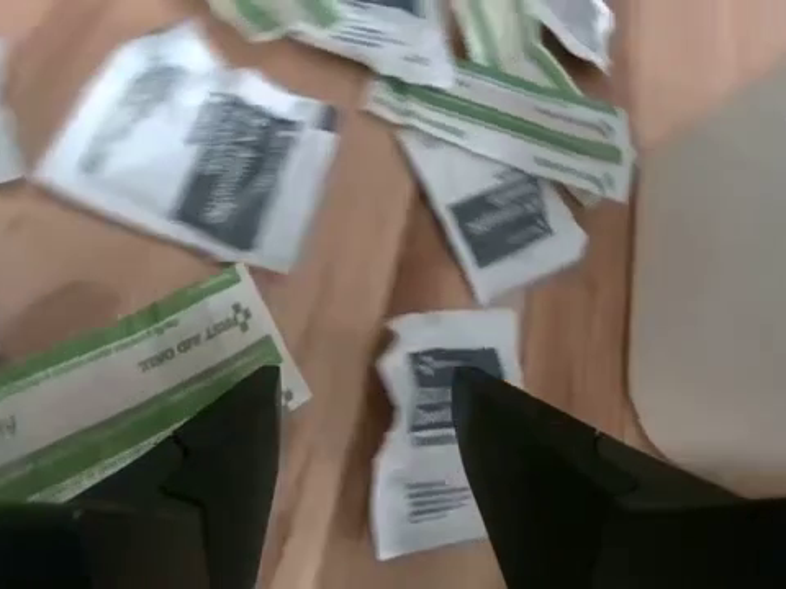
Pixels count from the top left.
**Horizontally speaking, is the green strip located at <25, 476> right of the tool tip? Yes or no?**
no

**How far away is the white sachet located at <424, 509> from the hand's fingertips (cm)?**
~3.4 centimetres

